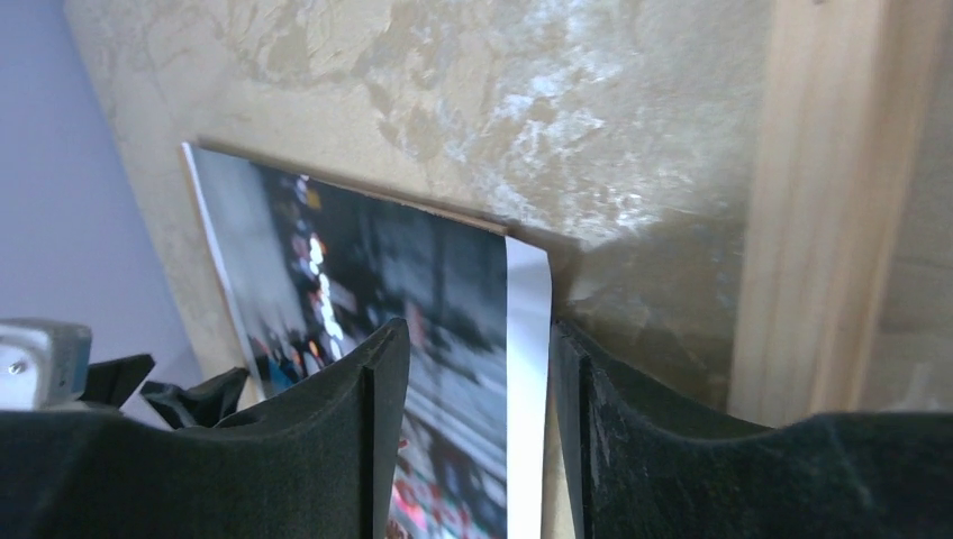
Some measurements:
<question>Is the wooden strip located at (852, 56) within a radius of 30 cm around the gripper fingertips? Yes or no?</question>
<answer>Yes.</answer>
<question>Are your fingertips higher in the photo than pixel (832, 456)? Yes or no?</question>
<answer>Yes.</answer>
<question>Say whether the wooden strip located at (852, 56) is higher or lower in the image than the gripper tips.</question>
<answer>Higher.</answer>
